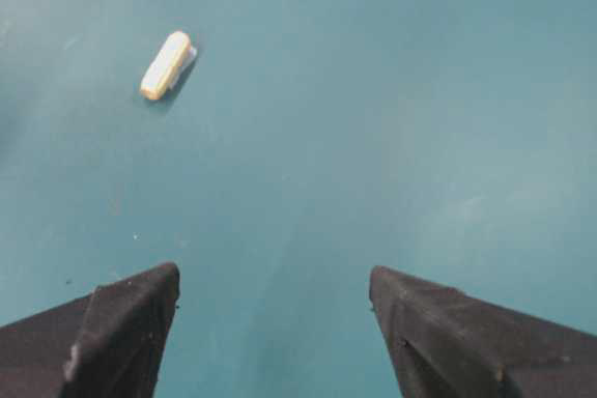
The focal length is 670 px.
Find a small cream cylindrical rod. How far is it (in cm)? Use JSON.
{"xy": [167, 64], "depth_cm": 21.5}
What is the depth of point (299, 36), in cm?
23.5
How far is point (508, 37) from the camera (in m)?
0.254
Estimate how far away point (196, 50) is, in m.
0.226
